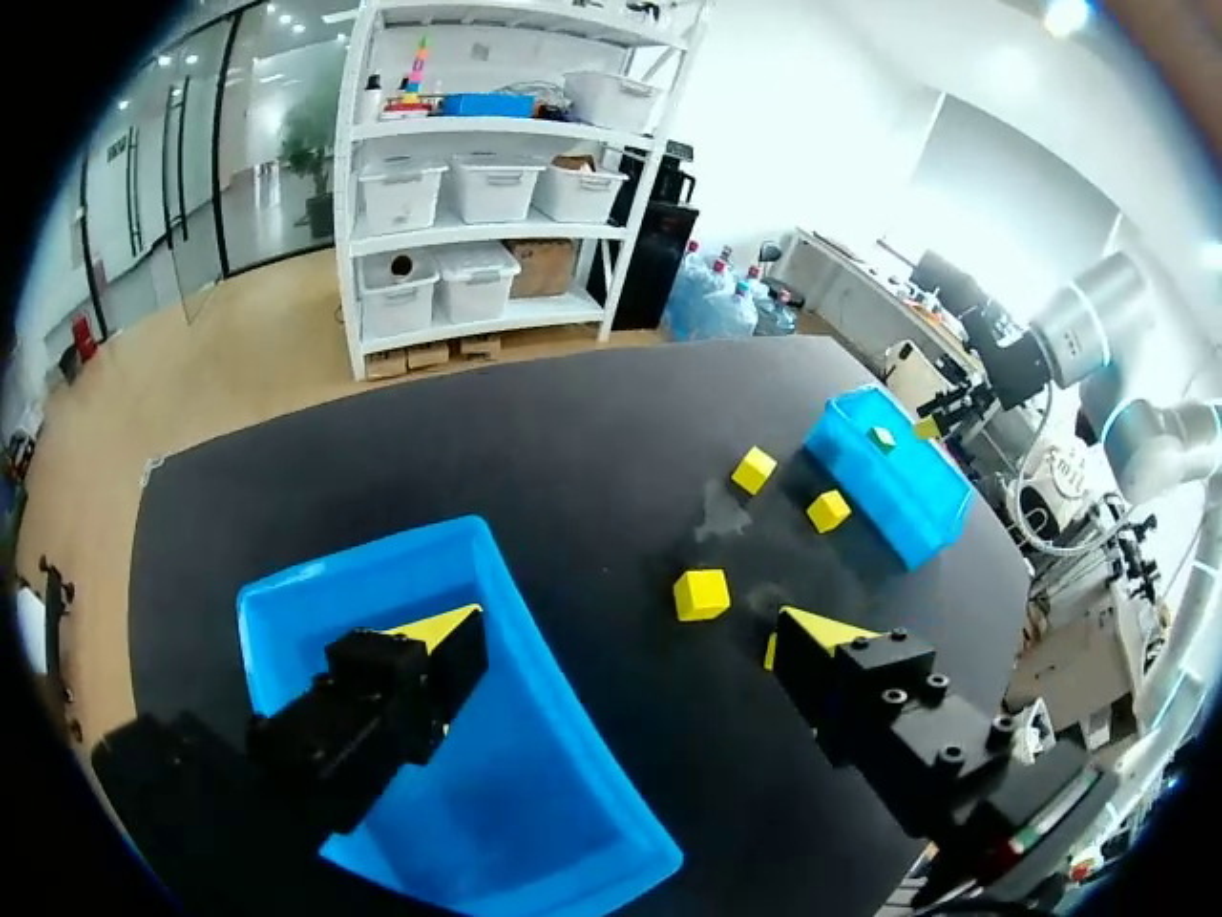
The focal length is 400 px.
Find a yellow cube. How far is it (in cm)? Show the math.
Position in the image: (701, 593)
Opposite edges: (674, 595), (728, 595)
Size in pixels = 728 − 674 = 54 px
True size ≈ 4.0 cm
Distance = focal length × true size / size in pixels = 400 × 4.0 / 54 = 29.6 cm
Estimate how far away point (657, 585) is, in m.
0.304
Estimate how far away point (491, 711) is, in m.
0.209
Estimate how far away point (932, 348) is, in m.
2.165
